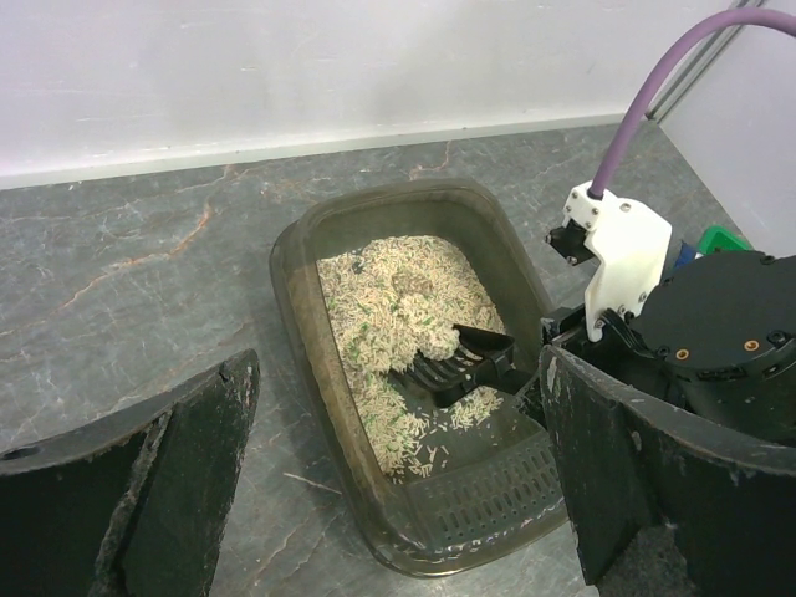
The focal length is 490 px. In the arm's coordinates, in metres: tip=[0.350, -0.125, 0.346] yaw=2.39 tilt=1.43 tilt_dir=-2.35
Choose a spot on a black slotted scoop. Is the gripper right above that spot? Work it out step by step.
Black slotted scoop: pixel (455, 363)
Spot straight below the gripper: (324, 518)
Error right in the picture ≈ 0.118 m
Error up in the picture ≈ 0.143 m
Picture right, in the arm's axes = (cos(yaw), sin(yaw)) = (cos(2.39), sin(2.39)) = (-0.731, 0.683)
Picture up, in the arm's axes = (-sin(yaw), cos(yaw)) = (-0.683, -0.731)
Move = error right × picture right + error up × picture up = 0.118 × (-0.731, 0.683) + 0.143 × (-0.683, -0.731) = (-0.184, -0.024) m
Target = tip + move = (0.350, -0.125) + (-0.184, -0.024) = (0.166, -0.149) m
Distance to move = √((-0.184)² + (-0.024)²) = 0.186 m
Lined up (within 0.02 m)? 0.186 ≥ 0.02, so no
